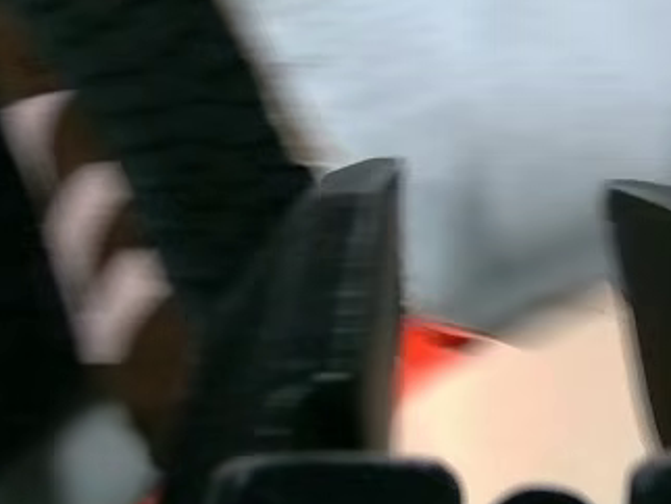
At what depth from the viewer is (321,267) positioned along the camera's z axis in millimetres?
72

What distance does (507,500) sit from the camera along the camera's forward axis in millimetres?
61

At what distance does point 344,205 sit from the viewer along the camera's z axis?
0.269ft

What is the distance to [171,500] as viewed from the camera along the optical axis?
0.223 feet

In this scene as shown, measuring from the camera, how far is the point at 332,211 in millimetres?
81

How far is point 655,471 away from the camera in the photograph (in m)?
0.058
